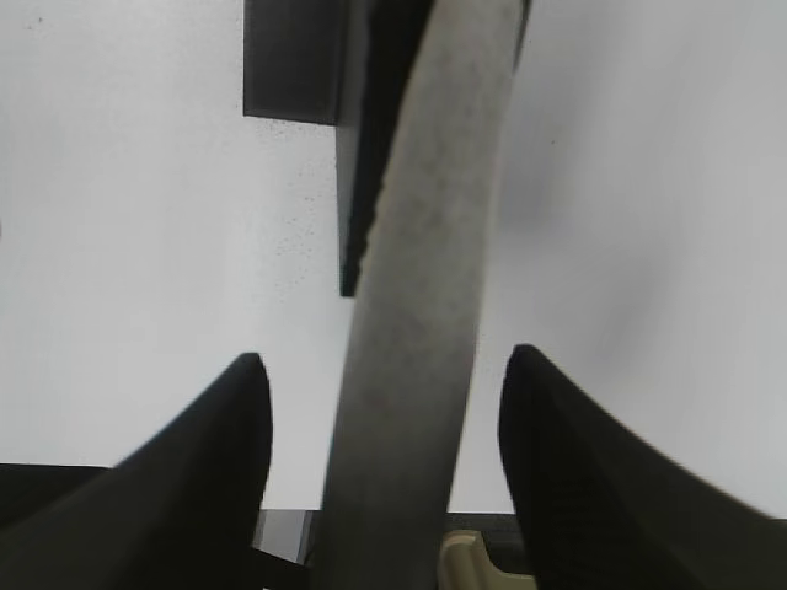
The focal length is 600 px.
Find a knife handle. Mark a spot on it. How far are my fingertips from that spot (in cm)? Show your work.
Where the fingertips would meet: at (390, 398), depth ≈ 12.1 cm
Knife handle: at (424, 246), depth ≈ 7.4 cm
Forward = object depth - fingertip depth = 7.4 - 12.1 = -4.7 cm
Right of the fingertips ≈ 0.5 cm
Down from the fingertips ≈ -2.9 cm
Distance = √(forward² + right² + down²) = √((-4.7)² + 0.5² + (-2.9)²) = 5.5 cm
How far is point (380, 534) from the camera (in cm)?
8.7
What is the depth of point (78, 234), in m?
0.216
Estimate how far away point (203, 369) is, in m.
0.250
